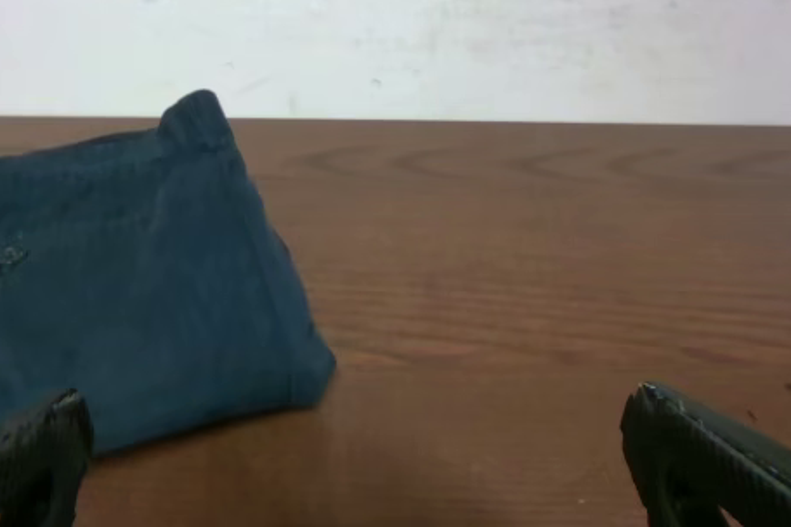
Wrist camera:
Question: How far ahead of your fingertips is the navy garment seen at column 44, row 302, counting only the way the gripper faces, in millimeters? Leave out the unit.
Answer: 145

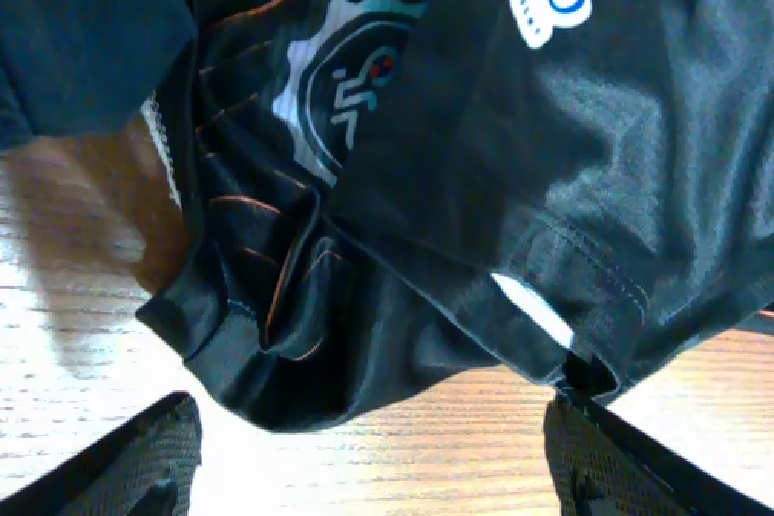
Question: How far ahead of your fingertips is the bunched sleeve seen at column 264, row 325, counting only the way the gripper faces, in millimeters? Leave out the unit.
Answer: 18

